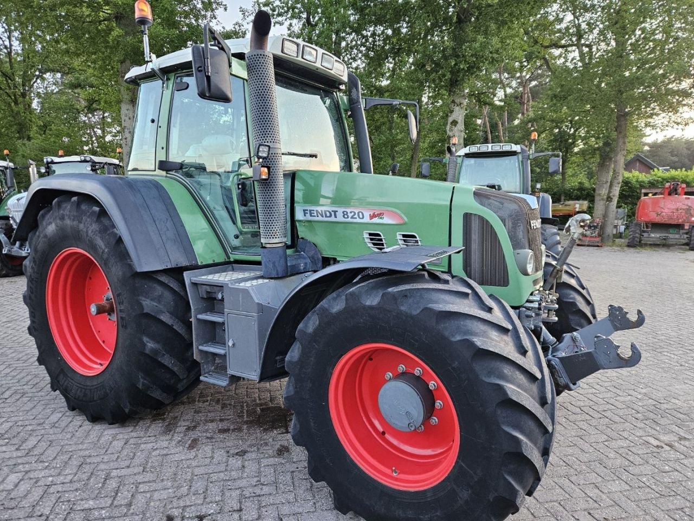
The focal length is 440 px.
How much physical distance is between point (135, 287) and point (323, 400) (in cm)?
151

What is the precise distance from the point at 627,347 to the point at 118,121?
21445mm

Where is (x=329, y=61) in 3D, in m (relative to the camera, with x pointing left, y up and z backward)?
(0.12, 1.41, -3.15)

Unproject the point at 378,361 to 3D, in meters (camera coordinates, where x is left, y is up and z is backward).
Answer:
(-0.16, -0.51, -2.27)

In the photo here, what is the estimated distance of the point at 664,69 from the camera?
1279 centimetres

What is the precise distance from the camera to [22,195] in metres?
9.16

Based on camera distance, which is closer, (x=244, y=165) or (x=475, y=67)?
(x=244, y=165)

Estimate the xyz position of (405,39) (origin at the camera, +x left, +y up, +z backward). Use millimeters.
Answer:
(-1653, 6266, -12594)

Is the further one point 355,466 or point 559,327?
point 559,327

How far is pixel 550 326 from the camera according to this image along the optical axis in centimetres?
359

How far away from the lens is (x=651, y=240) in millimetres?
14742

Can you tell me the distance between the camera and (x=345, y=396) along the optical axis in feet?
7.45

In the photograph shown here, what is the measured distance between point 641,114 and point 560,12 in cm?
453

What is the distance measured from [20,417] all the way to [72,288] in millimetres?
1015

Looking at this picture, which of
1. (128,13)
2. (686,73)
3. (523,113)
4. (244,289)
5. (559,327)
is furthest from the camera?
(523,113)

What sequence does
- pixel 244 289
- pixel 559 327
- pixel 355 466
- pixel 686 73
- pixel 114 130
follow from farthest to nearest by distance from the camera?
pixel 114 130, pixel 686 73, pixel 559 327, pixel 244 289, pixel 355 466

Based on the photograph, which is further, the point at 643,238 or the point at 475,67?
the point at 643,238

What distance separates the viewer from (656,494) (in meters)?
2.46

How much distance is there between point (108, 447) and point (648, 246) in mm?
17215

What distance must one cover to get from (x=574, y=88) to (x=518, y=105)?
329 inches

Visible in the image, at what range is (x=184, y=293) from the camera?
299 centimetres

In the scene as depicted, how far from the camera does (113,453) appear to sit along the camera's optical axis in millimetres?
2857

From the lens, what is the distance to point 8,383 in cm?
402
